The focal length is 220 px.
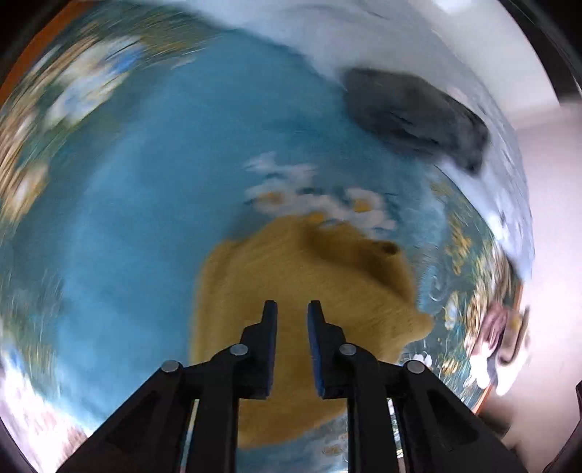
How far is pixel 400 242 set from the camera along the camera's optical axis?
0.345 meters

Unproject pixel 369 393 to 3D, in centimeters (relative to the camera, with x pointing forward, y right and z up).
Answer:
(6.0, 2.7, -4.8)

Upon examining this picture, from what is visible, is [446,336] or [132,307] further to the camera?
[446,336]

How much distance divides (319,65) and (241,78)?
0.128 meters

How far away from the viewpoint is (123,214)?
217 mm

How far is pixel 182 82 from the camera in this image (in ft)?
0.759

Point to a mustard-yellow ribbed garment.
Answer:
[301,290]

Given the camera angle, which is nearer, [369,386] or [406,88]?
[369,386]

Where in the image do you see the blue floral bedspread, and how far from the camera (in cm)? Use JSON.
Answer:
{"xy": [144, 182], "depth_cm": 22.5}

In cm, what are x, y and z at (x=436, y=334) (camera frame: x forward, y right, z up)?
(39.1, 32.8, -18.8)

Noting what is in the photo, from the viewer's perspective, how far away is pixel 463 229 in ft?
1.396

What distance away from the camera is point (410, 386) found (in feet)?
0.203

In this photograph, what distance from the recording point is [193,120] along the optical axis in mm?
242

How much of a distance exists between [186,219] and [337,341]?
22.1 centimetres

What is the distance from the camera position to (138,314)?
0.223 meters

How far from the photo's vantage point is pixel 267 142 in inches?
10.81

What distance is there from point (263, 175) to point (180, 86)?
193 millimetres

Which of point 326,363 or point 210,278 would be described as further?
point 210,278

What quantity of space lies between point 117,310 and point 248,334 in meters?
0.229

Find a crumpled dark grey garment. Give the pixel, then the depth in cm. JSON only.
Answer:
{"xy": [411, 112], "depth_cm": 22.9}
